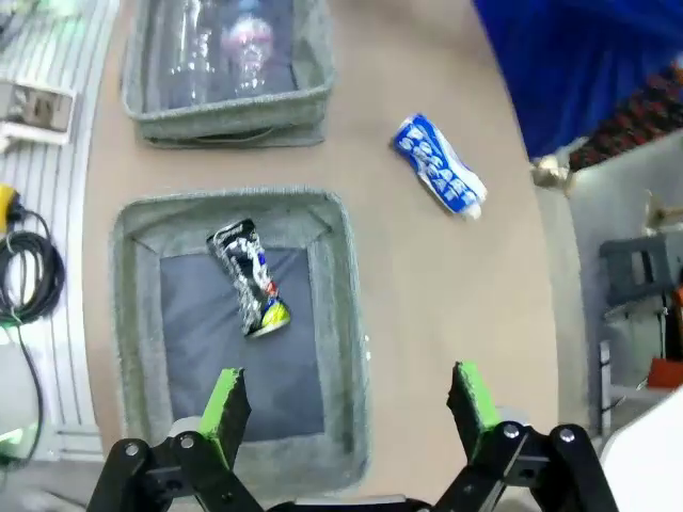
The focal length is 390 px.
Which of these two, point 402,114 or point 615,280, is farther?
point 615,280

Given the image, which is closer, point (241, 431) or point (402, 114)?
point (241, 431)

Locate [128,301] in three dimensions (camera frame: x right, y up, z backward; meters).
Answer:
(-0.208, -0.037, -0.336)

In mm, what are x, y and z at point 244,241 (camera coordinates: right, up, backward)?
(-91, 21, -357)

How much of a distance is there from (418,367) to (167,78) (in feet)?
1.535

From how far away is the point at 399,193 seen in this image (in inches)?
18.13

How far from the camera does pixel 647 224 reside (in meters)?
1.719

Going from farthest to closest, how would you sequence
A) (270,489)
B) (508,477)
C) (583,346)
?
(583,346)
(270,489)
(508,477)

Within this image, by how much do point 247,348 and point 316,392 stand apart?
0.087m

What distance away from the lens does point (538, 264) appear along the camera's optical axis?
1.622 ft

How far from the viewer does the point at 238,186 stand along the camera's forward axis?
0.418 metres

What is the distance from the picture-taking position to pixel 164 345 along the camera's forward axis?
36.7cm

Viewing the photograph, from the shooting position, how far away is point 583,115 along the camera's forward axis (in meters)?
0.551

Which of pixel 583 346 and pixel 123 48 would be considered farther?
pixel 583 346

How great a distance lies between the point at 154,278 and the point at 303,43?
12.08 inches

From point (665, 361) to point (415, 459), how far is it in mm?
1557

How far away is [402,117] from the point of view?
0.481 metres

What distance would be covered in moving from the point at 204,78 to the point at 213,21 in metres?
0.101

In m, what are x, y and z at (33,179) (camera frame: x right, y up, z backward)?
(-0.502, 0.138, -0.475)

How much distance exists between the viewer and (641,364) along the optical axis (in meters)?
1.552

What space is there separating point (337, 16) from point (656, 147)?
2.584m

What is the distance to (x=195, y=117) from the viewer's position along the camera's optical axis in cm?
33.8

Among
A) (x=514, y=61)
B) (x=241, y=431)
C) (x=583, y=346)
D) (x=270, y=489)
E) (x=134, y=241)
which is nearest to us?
(x=241, y=431)
